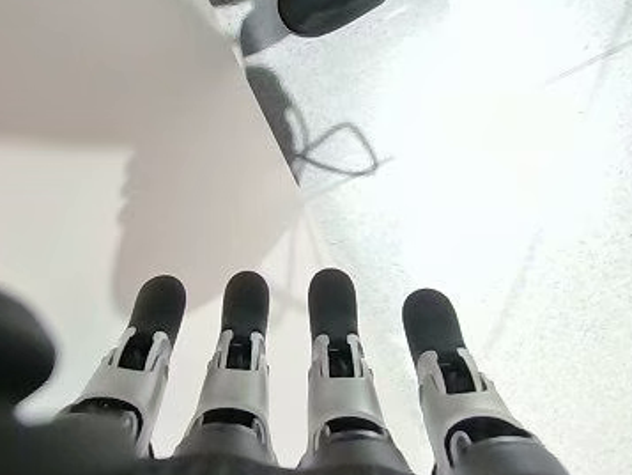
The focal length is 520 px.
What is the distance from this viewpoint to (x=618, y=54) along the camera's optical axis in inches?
22.18

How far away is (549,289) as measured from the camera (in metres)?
0.602

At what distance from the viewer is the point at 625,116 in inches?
22.47

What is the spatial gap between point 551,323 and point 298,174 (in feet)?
1.055

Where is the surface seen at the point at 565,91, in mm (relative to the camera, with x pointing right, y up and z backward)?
(240, 139, -572)

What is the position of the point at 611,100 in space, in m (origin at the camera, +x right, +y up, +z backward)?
(0.281, 0.129, -0.570)

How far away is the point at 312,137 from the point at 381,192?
97 mm

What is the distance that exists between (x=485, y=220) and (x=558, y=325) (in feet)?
0.459

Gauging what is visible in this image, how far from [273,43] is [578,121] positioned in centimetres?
31.7

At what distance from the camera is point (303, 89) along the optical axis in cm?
59.6

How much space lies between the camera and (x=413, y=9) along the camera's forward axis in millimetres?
574

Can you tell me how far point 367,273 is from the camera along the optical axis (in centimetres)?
62.2

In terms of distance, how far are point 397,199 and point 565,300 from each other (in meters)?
0.208

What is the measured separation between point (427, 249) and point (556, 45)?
227 mm

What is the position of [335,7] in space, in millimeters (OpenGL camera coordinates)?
(16, 223, -554)

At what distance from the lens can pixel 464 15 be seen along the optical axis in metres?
0.570

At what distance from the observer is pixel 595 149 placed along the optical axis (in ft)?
1.896

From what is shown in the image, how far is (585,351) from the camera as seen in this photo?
609mm
